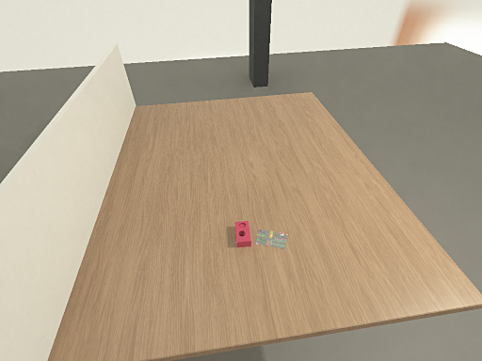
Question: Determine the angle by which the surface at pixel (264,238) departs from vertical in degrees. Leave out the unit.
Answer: 90

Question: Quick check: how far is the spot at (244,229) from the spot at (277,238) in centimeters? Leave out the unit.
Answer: 9.9

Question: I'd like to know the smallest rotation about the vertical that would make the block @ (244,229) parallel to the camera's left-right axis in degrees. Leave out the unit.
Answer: 85

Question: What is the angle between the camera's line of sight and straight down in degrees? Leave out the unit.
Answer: 49

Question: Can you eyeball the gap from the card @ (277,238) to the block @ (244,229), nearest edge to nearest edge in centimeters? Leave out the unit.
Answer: 1.3

